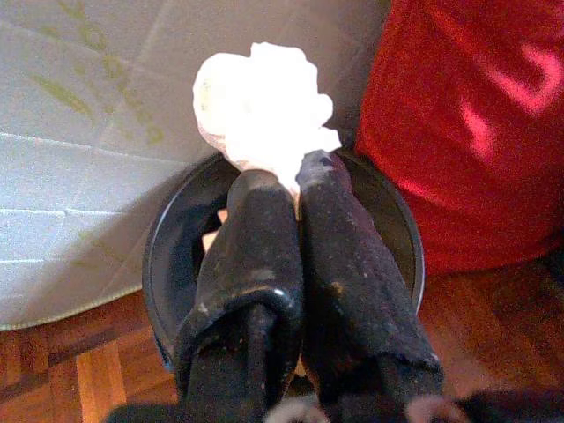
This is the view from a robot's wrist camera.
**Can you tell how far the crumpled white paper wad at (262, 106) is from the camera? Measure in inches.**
Around 3.5 inches

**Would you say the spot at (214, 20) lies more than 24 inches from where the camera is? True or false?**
False

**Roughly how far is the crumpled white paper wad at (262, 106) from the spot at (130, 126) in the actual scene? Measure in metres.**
Around 0.298 metres

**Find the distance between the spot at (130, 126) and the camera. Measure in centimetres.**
Around 34.5 centimetres

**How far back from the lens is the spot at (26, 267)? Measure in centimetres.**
Around 46.7 centimetres

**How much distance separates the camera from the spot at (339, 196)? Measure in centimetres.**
Around 7.3 centimetres

